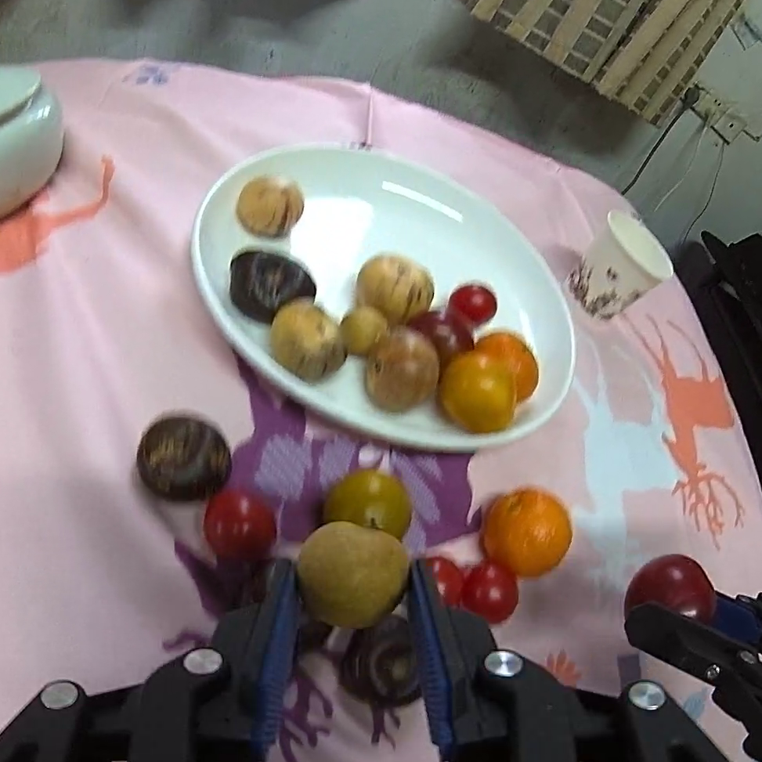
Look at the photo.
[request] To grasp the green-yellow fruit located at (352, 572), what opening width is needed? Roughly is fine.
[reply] It measures about 0.03 meters.
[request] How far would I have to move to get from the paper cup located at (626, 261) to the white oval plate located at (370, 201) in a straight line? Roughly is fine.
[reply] They're about 0.20 meters apart.
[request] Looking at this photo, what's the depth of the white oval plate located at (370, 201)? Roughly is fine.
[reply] I'd estimate 0.33 meters.
